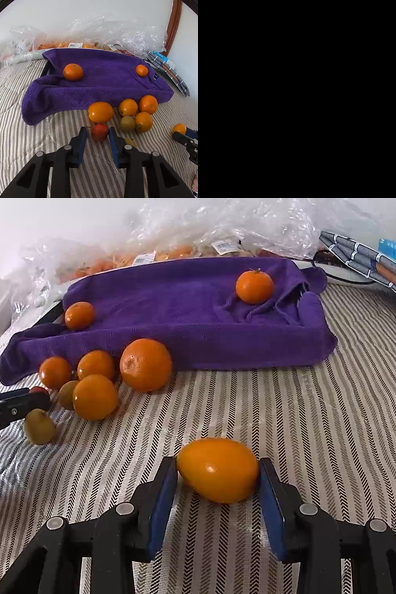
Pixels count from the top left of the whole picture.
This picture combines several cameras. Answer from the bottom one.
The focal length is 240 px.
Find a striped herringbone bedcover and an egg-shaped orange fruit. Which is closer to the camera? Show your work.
Striped herringbone bedcover: at (348, 433), depth ~ 13.9 cm
Egg-shaped orange fruit: at (218, 470), depth ~ 9.9 cm
Compare the depths: 9.9 < 13.9
Closer to the camera: egg-shaped orange fruit
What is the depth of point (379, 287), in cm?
27.4
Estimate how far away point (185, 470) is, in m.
0.106
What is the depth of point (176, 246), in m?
0.377
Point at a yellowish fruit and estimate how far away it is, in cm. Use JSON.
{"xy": [39, 427], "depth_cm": 14.3}
